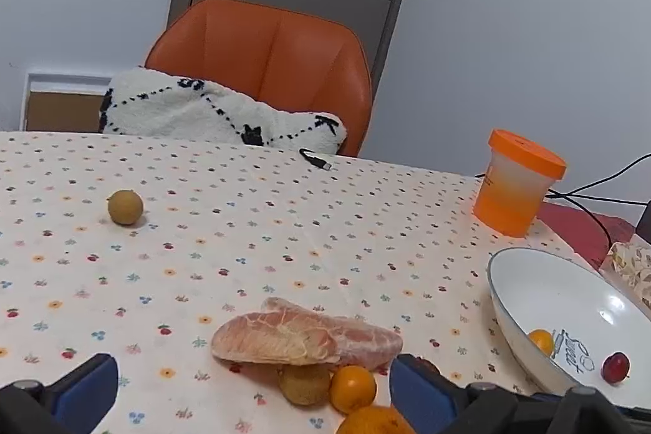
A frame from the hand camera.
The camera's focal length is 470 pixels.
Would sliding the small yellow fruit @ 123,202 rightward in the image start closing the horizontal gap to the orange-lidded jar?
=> yes
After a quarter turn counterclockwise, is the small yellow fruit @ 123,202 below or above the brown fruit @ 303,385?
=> below
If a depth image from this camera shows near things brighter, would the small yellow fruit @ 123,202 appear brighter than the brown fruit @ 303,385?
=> no
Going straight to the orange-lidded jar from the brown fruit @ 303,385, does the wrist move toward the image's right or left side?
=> right
